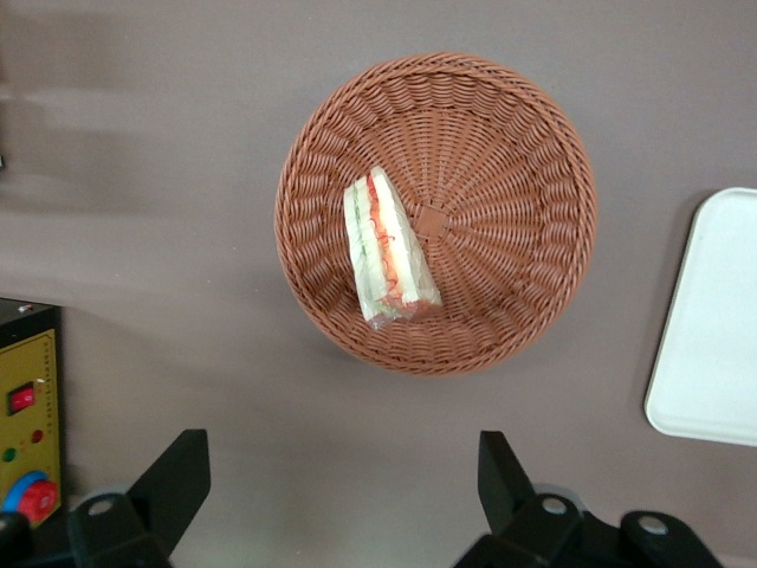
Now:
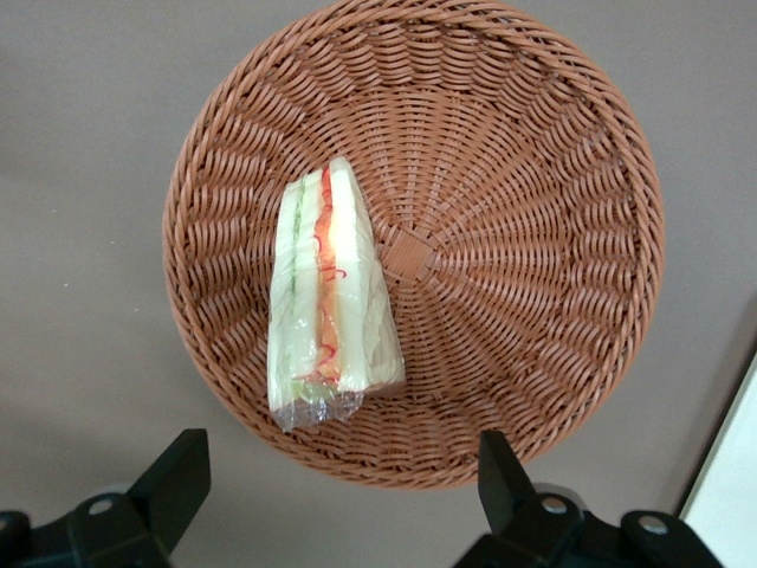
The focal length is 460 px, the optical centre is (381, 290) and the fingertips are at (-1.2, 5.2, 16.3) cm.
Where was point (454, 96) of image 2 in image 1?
[444, 111]
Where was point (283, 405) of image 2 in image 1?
[372, 316]
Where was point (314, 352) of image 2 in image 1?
[385, 284]
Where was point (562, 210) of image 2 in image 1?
[529, 173]
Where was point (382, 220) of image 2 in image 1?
[410, 202]
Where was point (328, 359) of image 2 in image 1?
[393, 286]
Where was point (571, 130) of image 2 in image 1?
[523, 122]
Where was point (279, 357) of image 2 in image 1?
[365, 291]
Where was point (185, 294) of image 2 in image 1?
[294, 269]
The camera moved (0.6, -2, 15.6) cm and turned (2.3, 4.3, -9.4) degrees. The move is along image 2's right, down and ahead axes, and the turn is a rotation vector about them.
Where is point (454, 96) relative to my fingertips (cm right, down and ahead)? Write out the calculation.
In image 1: (444, 111)
Lens distortion: small
With the camera's turn undone = (444, 111) rotated by (-2.3, -4.3, 9.4) degrees = (435, 143)
Disparity in y = 143 - 96 = 47 px
Pixels from centre = 143 - 290 = -147 px
Depth = (focal length * move down - pixels from centre * move ahead) / disparity = (460 * (-2) - (-147) * 15.6) / 47 = (-920 - (-2293.2)) / 47 = 1373.2 / 47 = 29.2 cm
Right of the camera = (x - centre x) * depth / focal length = (454 - 381) * 29.2 / 460 = 4.6 cm
Down from the camera = (y - centre y) * depth / focal length = (96 - 290) * 29.2 / 460 = -12.3 cm
Offset = (right, down, depth) - fingertips = (4.6, -12.3, 29.2) - (-1.2, 5.2, 16.3) = (5.8, -17.5, 12.9) cm
Between the fingers? no
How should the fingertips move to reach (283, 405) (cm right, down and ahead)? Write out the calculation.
In image 1: (372, 316)
Lens distortion: small
With the camera's turn undone = (372, 316) rotated by (-2.3, -4.3, 9.4) degrees = (332, 330)
Disparity in y = 330 - 405 = -75 px
Pixels from centre = 330 - 290 = 40 px
Depth = (focal length * move down - pixels from centre * move ahead) / disparity = (460 * (-2) - 40 * 15.6) / (-75) = (-920 - 624) / (-75) = -1544 / (-75) = 20.6 cm
Right of the camera = (x - centre x) * depth / focal length = (283 - 381) * 20.6 / 460 = -4.4 cm
Down from the camera = (y - centre y) * depth / focal length = (405 - 290) * 20.6 / 460 = 5.2 cm
Offset = (right, down, depth) - fingertips = (-4.4, 5.2, 20.6) - (-1.2, 5.2, 16.3) = (-3.2, 0.0, 4.3) cm
Between the fingers? no
